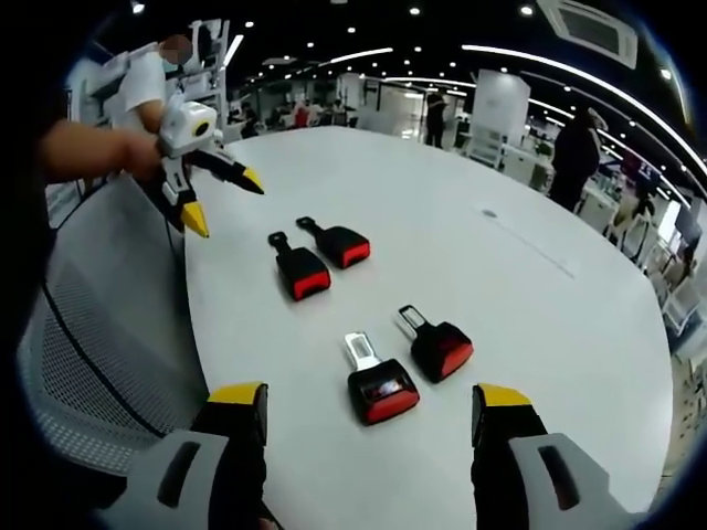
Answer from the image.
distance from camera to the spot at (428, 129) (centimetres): 412.2
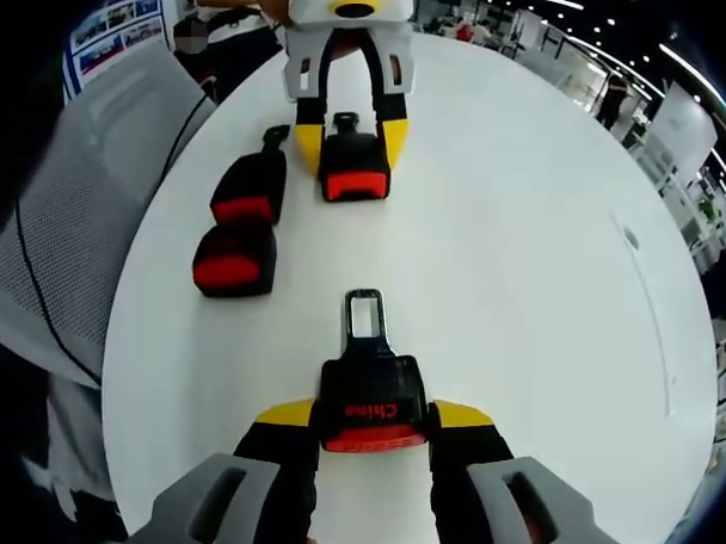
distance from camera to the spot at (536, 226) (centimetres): 19.9
